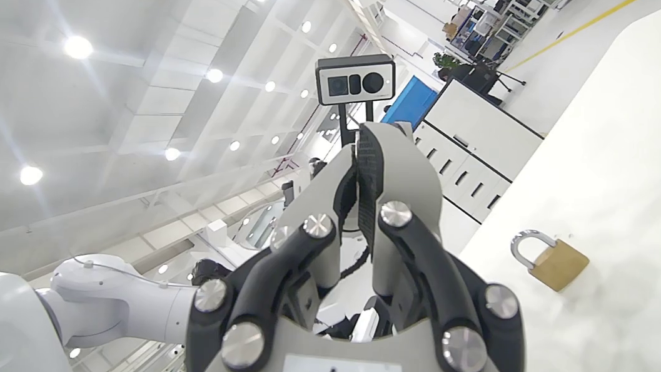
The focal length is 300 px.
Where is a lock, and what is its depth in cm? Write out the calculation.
Location: (560, 267)
Opposite edges: (533, 276), (559, 239)
Size in pixels = sqrt((559 - 533)**2 + (276 - 239)**2) = 45 px
True size ~ 4.4 cm
Distance from the camera = focal length * true size / size in pixels = 300 * 4.4 / 45 = 29.3 cm
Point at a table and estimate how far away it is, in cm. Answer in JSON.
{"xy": [658, 110], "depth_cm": 29.2}
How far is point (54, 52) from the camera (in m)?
2.877
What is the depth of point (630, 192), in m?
0.268
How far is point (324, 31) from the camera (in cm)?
618.2
